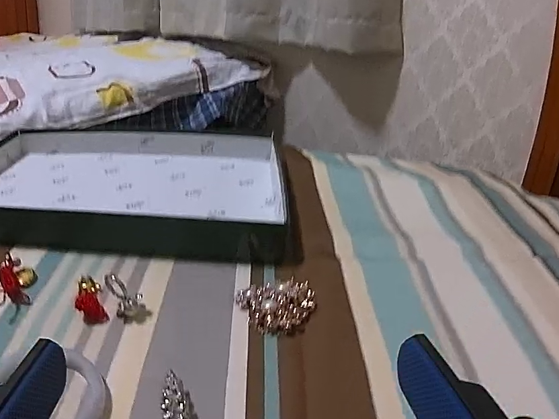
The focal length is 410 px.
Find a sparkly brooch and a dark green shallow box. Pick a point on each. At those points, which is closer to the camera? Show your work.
Sparkly brooch: pixel (279, 303), depth: about 25.0 cm
Dark green shallow box: pixel (106, 232), depth: about 29.7 cm
Comparison: 25.0 < 29.7
Closer: sparkly brooch
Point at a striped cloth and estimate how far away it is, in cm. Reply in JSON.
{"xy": [443, 274], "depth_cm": 29.4}
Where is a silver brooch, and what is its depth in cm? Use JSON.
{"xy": [181, 407], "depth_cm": 18.4}
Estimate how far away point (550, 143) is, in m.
0.614
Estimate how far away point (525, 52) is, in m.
0.596
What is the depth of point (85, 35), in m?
1.604
